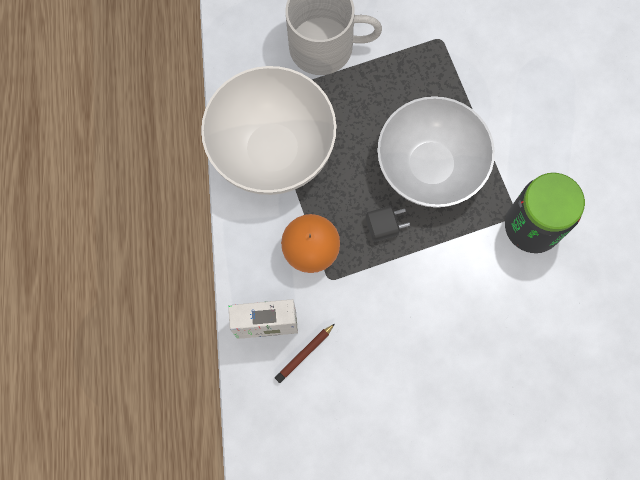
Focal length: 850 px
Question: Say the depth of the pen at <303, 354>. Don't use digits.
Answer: one thousand thirty-seven millimetres

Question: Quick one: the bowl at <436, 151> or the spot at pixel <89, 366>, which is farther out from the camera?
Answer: the spot at pixel <89, 366>

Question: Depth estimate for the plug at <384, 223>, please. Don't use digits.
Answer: one thousand sixty-four millimetres

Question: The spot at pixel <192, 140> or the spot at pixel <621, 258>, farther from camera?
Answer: the spot at pixel <192, 140>

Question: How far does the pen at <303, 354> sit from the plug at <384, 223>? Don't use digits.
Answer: one hundred ninety-one millimetres

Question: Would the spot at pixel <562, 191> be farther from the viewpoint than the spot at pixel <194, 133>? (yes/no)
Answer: no

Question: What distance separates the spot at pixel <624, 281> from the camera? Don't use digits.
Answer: one thousand sixty-five millimetres

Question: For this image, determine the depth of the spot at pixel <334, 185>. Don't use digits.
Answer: one thousand one hundred one millimetres

